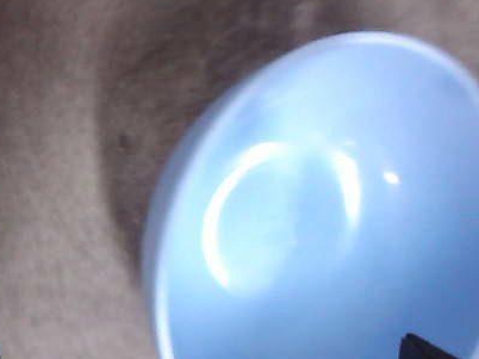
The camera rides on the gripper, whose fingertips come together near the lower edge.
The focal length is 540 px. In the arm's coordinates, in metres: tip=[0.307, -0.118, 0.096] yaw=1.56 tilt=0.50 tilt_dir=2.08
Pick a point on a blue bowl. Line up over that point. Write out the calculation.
Blue bowl: pixel (331, 216)
Where the gripper would land: (175, 329)
Offset right in the picture ≈ 0.089 m
Offset up in the picture ≈ 0.020 m
Picture right, in the arm's axes = (cos(yaw), sin(yaw)) = (cos(1.56), sin(1.56)) = (0.011, 1.000)
Picture up, in the arm's axes = (-sin(yaw), cos(yaw)) = (-1.000, 0.011)
Move = offset right × picture right + offset up × picture up = 0.089 × (0.011, 1.000) + 0.020 × (-1.000, 0.011) = (-0.019, 0.089) m
Target = tip + move = (0.307, -0.118) + (-0.019, 0.089) = (0.288, -0.029) m
Distance to move = √((-0.019)² + 0.089²) = 0.091 m
Lined up already (within 0.02 m)? 0.091 ≥ 0.02, so no
